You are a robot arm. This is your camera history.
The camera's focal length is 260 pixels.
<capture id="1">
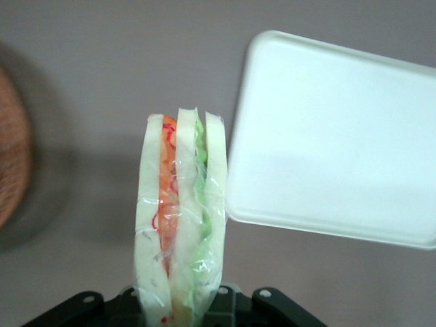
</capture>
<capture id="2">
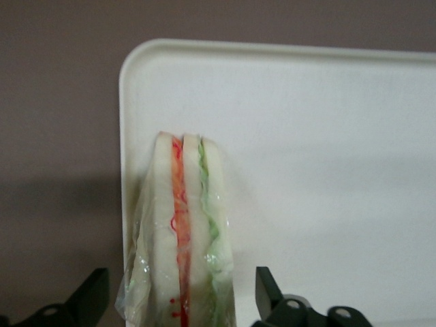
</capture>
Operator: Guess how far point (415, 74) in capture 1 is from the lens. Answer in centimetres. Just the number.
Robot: 38.3
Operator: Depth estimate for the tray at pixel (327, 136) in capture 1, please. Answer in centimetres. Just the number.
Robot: 38.5
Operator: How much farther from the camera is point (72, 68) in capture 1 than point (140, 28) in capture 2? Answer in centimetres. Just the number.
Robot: 12.6
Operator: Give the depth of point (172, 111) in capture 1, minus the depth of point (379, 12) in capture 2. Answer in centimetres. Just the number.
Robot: 12.4
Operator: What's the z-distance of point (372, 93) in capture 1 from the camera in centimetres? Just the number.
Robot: 38.1
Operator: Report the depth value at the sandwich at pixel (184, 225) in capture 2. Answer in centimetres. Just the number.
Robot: 16.1
